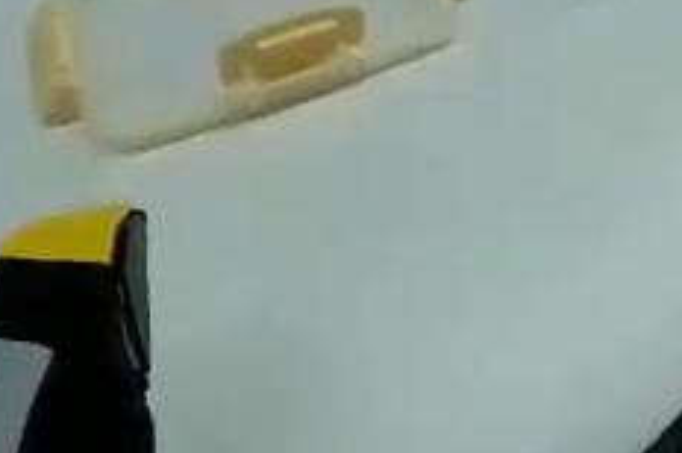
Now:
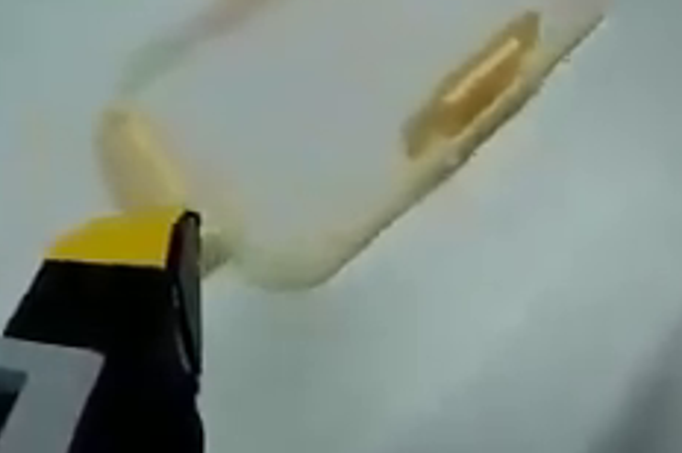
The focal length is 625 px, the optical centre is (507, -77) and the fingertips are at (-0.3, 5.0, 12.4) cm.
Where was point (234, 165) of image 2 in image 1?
[113, 67]
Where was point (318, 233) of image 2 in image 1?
[146, 124]
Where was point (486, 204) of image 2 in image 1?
[284, 144]
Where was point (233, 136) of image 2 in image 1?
[122, 46]
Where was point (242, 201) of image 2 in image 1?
[107, 88]
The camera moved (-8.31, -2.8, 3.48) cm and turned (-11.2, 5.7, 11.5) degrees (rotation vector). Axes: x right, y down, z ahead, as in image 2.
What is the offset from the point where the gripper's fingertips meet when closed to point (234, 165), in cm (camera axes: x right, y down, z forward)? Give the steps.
In image 1: (113, 67)
Lens distortion: too large to triangulate
Depth ≈ 17.4 cm
Right of the camera ≈ -8.7 cm
Down from the camera ≈ 7.7 cm
Offset = (right, down, depth) - fingertips = (-8.7, 7.7, 17.4) - (-0.3, 5.0, 12.4) = (-8.4, 2.7, 5.0) cm
Between the fingers? no
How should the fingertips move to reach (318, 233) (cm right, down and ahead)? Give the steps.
In image 1: (146, 124)
Lens distortion: too large to triangulate
Depth ≈ 16.1 cm
Right of the camera ≈ -5.5 cm
Down from the camera ≈ 9.1 cm
Offset = (right, down, depth) - fingertips = (-5.5, 9.1, 16.1) - (-0.3, 5.0, 12.4) = (-5.2, 4.1, 3.7) cm
Between the fingers? no
